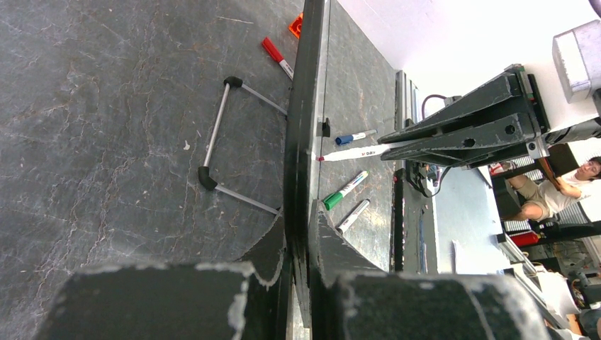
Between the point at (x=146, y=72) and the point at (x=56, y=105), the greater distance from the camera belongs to the point at (x=146, y=72).
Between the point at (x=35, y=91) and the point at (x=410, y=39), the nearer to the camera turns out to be the point at (x=35, y=91).
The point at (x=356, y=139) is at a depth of 552 millimetres.
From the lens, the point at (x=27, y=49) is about 239 millimetres away.
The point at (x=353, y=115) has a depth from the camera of 578 millimetres.
